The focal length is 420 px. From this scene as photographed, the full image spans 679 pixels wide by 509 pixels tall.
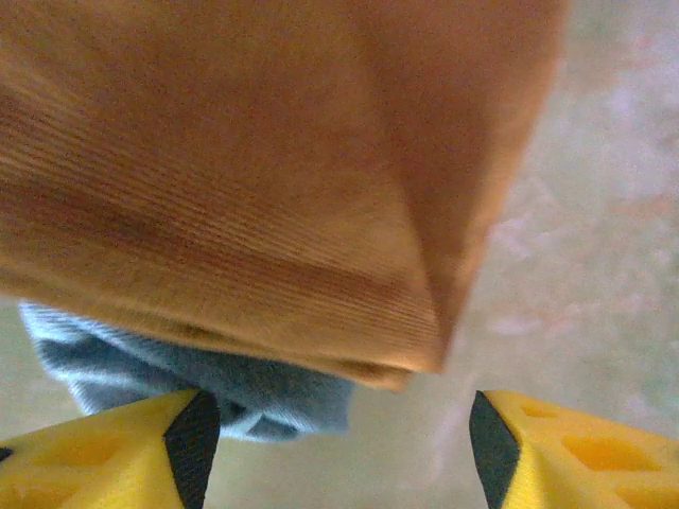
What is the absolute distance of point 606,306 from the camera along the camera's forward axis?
0.198m

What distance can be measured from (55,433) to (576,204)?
0.203 metres

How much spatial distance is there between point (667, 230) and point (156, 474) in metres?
0.263

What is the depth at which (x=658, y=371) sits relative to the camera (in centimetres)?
21.7

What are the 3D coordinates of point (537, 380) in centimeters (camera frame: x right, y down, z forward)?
(8.4, 5.4, 17.6)

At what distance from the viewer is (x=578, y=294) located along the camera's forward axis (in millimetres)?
189

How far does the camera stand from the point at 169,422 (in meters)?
0.073

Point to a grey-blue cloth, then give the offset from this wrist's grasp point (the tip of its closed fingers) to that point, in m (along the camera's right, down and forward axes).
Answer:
(213,387), offset (-0.028, -0.002, -0.007)

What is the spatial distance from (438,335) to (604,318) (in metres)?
0.156

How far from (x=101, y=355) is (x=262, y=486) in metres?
0.067

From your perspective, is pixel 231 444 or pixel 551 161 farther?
pixel 551 161

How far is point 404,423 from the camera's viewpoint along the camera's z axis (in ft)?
0.481

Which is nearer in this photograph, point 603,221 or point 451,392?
point 451,392

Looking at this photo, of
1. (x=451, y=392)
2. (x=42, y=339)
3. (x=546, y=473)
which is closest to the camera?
(x=546, y=473)

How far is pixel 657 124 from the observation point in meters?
0.218

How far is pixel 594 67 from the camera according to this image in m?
0.195

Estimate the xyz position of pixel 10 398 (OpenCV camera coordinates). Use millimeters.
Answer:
(-78, 34, 97)

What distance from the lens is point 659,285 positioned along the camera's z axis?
0.218 m
